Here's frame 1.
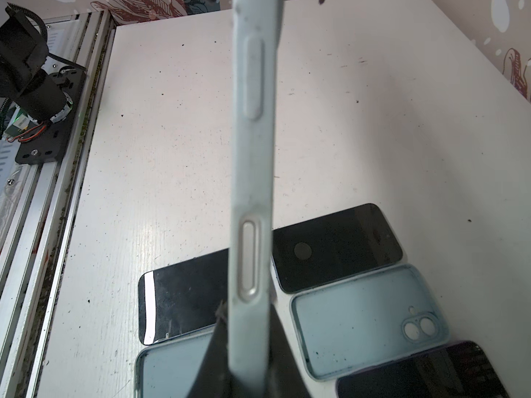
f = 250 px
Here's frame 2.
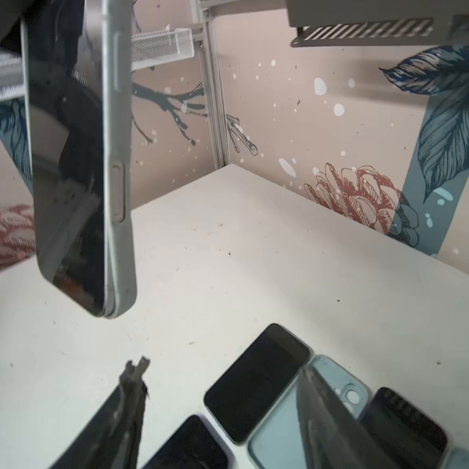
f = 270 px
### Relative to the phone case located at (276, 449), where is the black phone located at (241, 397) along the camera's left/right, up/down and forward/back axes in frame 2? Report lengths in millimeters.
Left 36 mm / up 31 mm / forward 40 mm

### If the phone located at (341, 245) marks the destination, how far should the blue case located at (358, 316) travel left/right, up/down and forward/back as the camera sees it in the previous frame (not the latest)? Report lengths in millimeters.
Left 6 mm / up 63 mm / forward 31 mm

